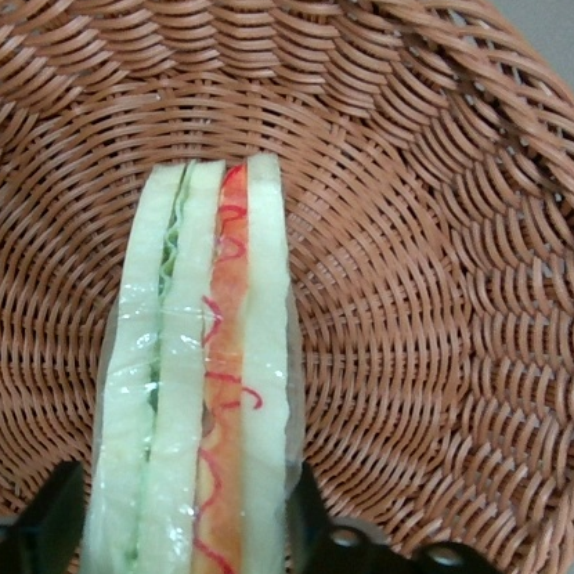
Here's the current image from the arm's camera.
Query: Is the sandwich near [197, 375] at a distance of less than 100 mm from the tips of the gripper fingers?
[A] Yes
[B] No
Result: [A] Yes
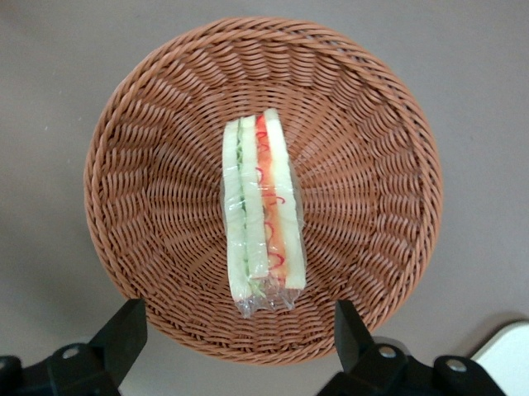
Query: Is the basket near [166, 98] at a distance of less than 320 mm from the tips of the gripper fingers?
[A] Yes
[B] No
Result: [A] Yes
